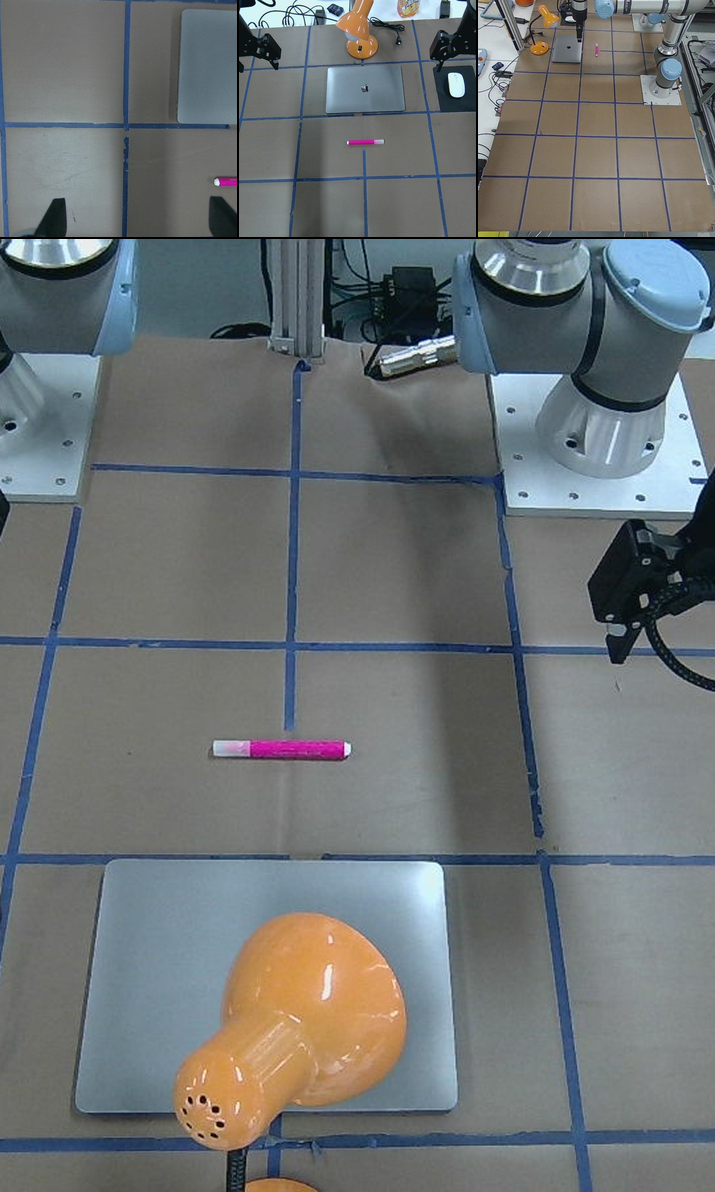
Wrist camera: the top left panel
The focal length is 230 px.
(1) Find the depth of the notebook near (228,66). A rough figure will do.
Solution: 45cm.
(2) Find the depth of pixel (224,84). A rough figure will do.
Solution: 45cm.
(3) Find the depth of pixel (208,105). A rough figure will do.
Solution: 45cm.
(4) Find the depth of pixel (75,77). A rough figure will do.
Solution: 44cm.
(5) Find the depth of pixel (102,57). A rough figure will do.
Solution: 44cm.
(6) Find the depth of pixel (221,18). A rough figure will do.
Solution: 44cm.
